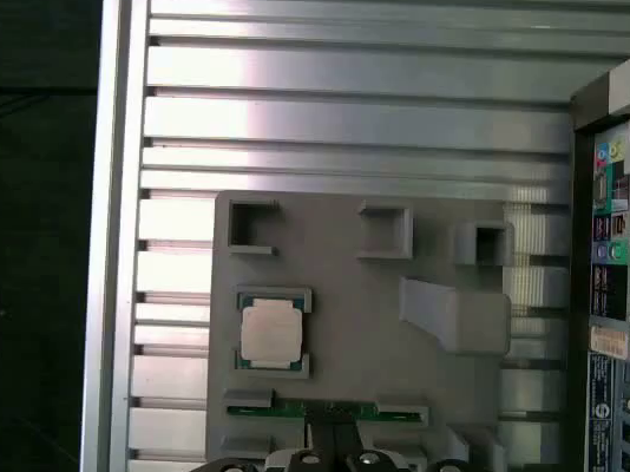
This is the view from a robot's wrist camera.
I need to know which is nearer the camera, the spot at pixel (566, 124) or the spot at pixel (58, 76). The spot at pixel (566, 124)
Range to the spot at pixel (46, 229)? 119.3cm
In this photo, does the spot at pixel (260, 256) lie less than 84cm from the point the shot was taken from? Yes
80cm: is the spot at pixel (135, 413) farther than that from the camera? No
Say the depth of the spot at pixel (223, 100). 36.2cm
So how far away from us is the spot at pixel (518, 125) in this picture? 36.7cm
